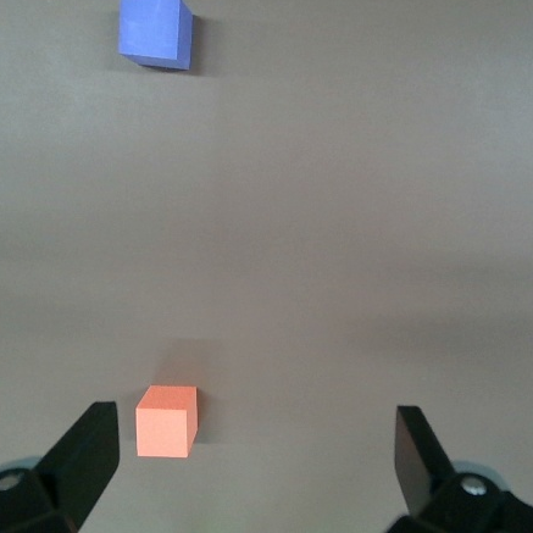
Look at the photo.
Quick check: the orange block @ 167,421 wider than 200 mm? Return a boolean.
False
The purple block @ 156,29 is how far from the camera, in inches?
18.6 in
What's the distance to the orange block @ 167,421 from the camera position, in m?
0.554 m
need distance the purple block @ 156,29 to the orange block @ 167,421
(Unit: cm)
43.3 cm
